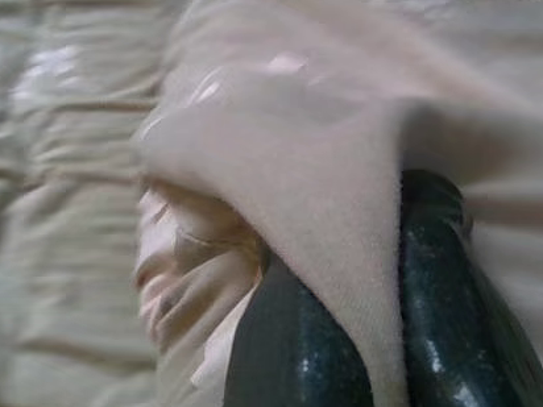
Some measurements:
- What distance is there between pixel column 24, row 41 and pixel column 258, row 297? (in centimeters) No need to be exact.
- 53 cm
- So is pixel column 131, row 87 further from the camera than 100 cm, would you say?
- No
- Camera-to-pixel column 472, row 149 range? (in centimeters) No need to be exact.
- 10 cm
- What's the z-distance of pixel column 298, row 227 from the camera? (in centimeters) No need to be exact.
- 7 cm
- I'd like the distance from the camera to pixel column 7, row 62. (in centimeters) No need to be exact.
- 49 cm
